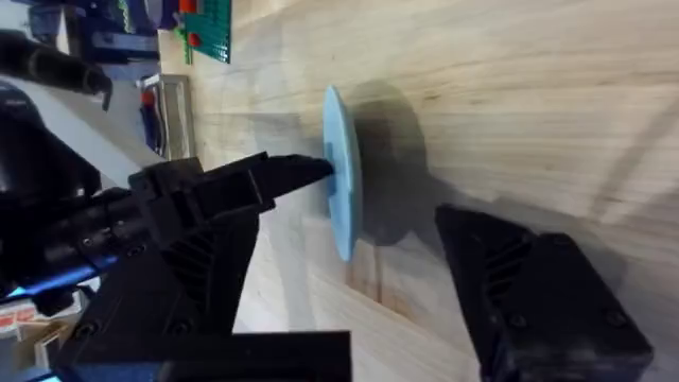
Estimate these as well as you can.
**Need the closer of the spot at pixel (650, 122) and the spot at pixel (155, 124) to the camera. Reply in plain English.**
Measured from the camera, the closer of the spot at pixel (650, 122) and the spot at pixel (155, 124) is the spot at pixel (650, 122).

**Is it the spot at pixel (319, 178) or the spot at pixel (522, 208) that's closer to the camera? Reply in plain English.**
In the comparison between the spot at pixel (319, 178) and the spot at pixel (522, 208), the closer to the camera is the spot at pixel (522, 208).

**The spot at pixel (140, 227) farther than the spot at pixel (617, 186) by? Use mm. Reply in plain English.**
The range offset of the spot at pixel (140, 227) beyond the spot at pixel (617, 186) is 111 mm.

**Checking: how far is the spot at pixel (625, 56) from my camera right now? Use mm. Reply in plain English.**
The picture puts the spot at pixel (625, 56) at a depth of 149 mm.

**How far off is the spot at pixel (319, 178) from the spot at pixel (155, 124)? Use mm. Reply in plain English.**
The 3D distance between the spot at pixel (155, 124) and the spot at pixel (319, 178) comes to 422 mm.

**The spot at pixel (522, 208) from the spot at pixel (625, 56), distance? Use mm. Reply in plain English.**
Straight-line distance, the spot at pixel (522, 208) to the spot at pixel (625, 56): 76 mm.

